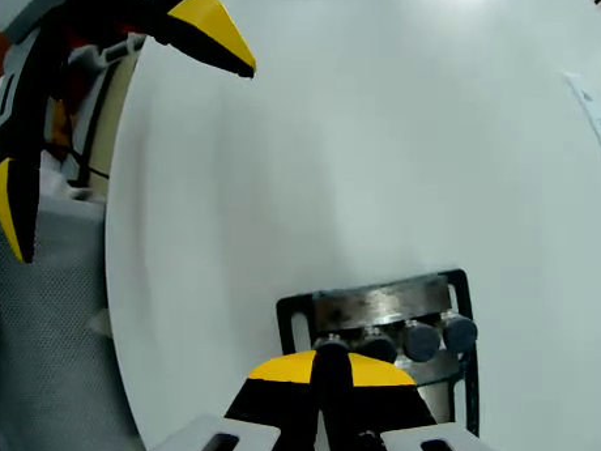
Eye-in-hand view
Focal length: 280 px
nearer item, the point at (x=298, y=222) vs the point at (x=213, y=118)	The point at (x=298, y=222)
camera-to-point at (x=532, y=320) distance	157 mm
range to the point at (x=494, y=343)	160 mm
